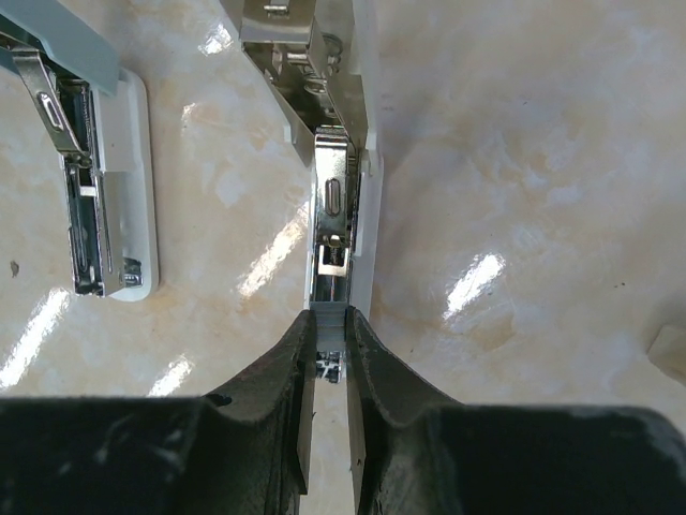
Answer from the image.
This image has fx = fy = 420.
The camera is separated from pixel (x=398, y=158) by 18 cm.
The distance from the camera to pixel (x=300, y=277) is 19 cm.
The camera depth at pixel (x=654, y=477) is 3 cm.
Of pixel (x=253, y=189) and pixel (x=226, y=397), the one nearer the lens is pixel (x=226, y=397).
Looking through the camera, pixel (x=242, y=388) is about 8 cm away.
In camera coordinates, pixel (x=87, y=320) has a depth of 22 cm.
